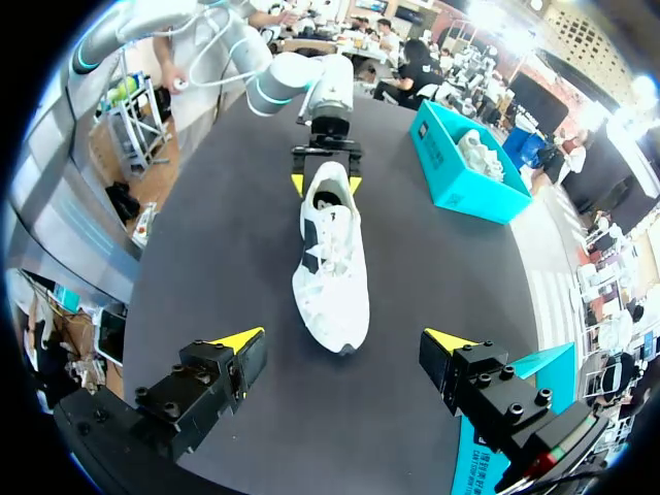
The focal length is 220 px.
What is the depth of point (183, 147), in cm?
69.7
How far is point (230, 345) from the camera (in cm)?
7.9
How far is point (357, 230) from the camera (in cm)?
30.7
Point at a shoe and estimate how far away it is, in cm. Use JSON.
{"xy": [328, 283], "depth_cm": 28.3}
